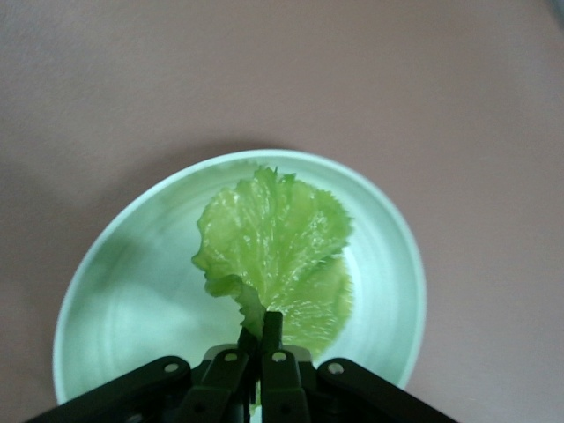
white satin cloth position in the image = not in this picture
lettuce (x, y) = (274,248)
